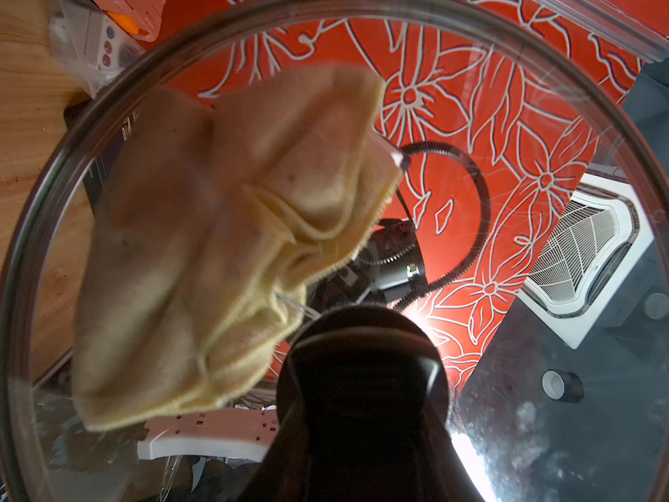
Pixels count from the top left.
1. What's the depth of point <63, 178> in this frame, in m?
Its depth is about 0.133 m.
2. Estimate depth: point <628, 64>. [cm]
52.1 cm from the camera.
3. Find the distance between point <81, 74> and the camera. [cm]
It's about 35.3 cm away.
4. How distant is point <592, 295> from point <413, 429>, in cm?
Looks like 212.6 cm.
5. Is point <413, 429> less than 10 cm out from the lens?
Yep
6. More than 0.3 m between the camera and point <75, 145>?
Nope
